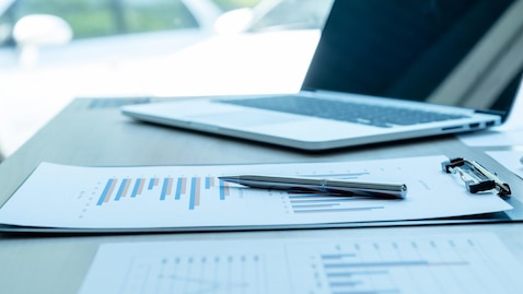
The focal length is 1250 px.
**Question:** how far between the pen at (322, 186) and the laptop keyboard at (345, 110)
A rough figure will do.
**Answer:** 12 inches

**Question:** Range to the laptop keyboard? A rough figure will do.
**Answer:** 49 inches

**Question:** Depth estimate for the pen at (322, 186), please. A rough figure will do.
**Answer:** 37 inches

